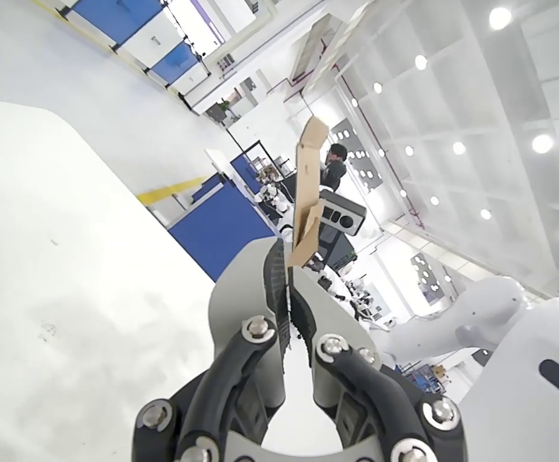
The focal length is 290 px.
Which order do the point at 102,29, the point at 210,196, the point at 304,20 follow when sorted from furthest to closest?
the point at 304,20, the point at 102,29, the point at 210,196

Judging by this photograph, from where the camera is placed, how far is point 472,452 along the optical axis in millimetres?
301

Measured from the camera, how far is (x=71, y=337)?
0.31 metres

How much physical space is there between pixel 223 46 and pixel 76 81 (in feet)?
12.37

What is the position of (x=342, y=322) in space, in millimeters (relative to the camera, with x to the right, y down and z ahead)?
(21, 30, 93)

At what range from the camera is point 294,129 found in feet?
22.58

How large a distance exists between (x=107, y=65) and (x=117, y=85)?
42.7cm

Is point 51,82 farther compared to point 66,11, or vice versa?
point 66,11

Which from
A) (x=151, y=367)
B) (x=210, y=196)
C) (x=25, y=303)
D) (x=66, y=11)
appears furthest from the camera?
(x=66, y=11)

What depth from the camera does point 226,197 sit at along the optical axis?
4.026 ft

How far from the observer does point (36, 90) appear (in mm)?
2079

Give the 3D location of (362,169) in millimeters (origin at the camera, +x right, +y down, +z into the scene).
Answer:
(2023, -1491, 7166)

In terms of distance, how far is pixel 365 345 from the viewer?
8.4 cm

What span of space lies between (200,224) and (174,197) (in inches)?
77.79

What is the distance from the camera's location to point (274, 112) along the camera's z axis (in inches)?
269.93

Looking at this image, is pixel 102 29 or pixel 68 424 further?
pixel 102 29

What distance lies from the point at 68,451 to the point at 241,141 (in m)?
7.02

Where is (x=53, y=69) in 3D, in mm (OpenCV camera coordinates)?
(-1819, -1295, 2503)

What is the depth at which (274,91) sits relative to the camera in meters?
6.86

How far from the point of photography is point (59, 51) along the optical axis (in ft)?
9.30

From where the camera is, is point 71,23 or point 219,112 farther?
point 219,112

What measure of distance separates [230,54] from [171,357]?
644.5cm

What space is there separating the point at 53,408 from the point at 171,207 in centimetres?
275.3
